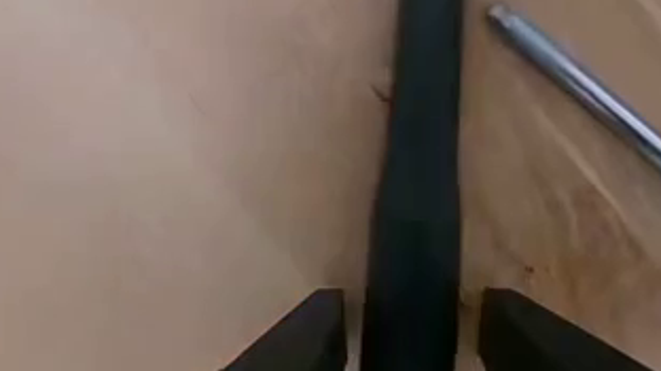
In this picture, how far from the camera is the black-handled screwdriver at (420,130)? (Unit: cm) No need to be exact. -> 9 cm.
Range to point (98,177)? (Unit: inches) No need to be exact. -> 4 in.
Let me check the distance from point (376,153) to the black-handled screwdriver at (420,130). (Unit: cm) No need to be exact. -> 1 cm.
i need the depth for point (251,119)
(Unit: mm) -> 102 mm.
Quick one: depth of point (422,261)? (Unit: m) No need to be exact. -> 0.10 m.
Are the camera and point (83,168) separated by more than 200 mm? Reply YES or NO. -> NO.
